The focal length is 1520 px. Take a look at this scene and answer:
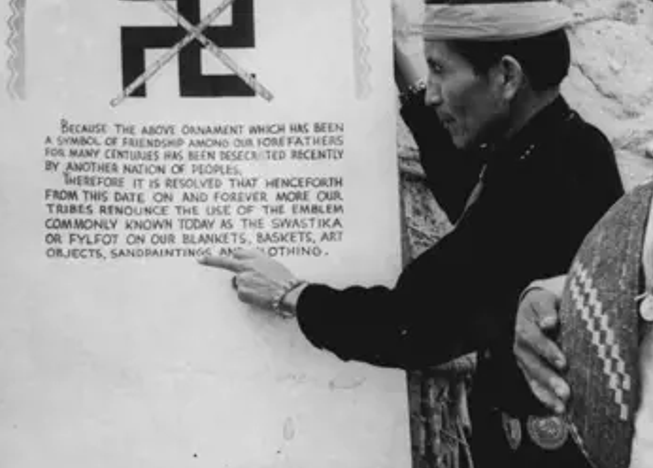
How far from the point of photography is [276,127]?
2.81 metres

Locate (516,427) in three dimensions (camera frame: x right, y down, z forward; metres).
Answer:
(0.29, 0.30, 2.38)

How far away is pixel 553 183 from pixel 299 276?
56 centimetres

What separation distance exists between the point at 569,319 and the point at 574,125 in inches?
23.1

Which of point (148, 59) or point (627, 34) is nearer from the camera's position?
point (148, 59)

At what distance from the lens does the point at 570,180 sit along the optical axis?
2.43 meters

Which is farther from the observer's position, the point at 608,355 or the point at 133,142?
the point at 133,142

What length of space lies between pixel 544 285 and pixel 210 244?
0.81 metres

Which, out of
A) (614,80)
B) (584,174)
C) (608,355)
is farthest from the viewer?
(614,80)

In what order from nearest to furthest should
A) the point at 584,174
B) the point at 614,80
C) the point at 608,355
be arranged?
the point at 608,355 < the point at 584,174 < the point at 614,80

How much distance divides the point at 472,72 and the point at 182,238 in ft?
2.04

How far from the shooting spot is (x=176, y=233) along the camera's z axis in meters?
2.78

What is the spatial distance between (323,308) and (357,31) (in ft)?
1.81

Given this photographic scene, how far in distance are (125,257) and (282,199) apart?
0.31m

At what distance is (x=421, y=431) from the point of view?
3.15 m

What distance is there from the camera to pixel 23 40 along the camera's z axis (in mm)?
2805

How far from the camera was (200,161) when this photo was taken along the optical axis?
9.18ft

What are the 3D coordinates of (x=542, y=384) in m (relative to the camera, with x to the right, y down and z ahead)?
(0.29, 0.20, 2.09)

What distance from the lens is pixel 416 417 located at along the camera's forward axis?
124 inches

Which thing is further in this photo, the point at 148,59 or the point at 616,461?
the point at 148,59

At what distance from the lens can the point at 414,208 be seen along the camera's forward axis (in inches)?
128

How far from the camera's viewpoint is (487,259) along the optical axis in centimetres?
244

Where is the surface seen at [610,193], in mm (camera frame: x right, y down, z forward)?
(451, -65, 2460)
